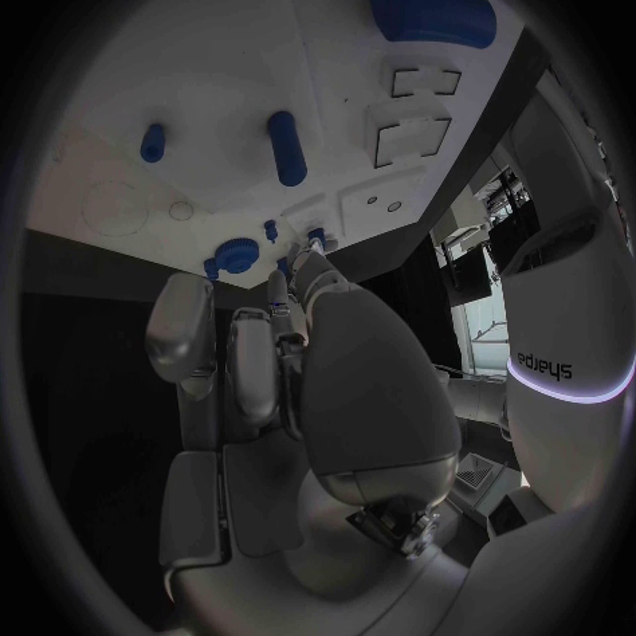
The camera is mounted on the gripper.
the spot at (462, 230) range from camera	1077 millimeters
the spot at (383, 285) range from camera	1457 millimeters
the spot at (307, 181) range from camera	154 millimeters
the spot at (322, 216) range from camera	208 millimeters
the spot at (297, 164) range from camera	77 millimeters
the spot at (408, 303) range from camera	1391 millimeters
